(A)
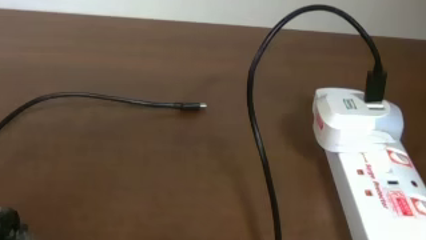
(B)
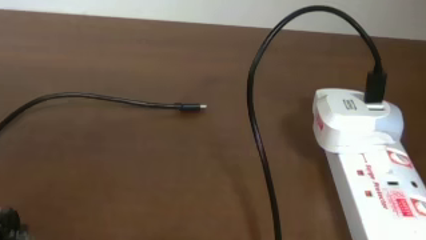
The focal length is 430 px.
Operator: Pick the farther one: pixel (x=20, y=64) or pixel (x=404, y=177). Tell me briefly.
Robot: I think pixel (x=20, y=64).
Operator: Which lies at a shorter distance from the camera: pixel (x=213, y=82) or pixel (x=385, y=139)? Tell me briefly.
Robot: It's pixel (x=385, y=139).
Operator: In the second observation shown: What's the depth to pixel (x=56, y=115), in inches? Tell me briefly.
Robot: Somewhere near 16.5 inches.
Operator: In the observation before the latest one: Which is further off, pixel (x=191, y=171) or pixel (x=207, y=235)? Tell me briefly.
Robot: I think pixel (x=191, y=171).
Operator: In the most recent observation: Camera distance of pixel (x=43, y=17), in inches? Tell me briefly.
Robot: It's roughly 23.5 inches from the lens.
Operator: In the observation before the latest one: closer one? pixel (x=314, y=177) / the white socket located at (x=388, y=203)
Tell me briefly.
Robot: The white socket located at (x=388, y=203) is nearer the lens.
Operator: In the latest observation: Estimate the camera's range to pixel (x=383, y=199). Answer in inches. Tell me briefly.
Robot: Its depth is about 12.5 inches.
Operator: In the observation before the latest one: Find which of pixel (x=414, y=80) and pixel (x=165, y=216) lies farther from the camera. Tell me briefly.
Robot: Looks like pixel (x=414, y=80).
